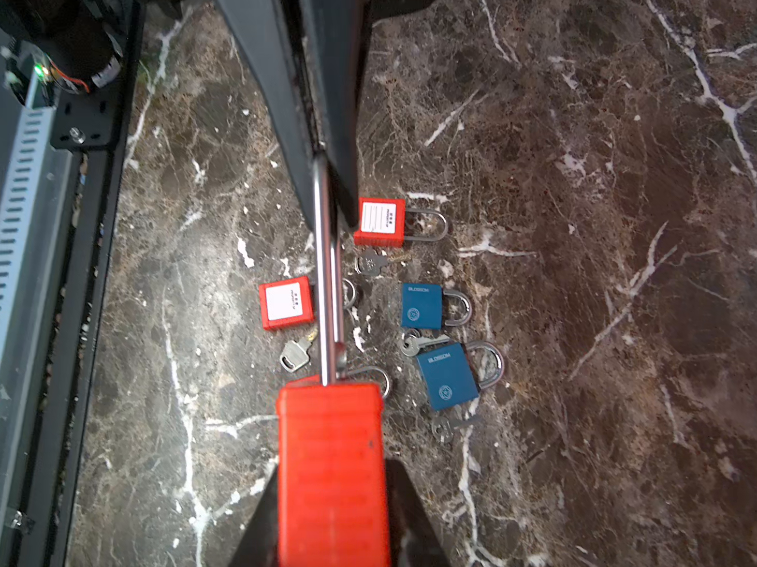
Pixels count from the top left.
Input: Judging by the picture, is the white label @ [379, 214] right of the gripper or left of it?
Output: Right
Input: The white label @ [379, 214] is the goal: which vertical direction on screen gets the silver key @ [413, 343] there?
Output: Up
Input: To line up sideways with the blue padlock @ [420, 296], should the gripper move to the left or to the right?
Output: Right
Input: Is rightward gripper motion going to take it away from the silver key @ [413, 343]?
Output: No
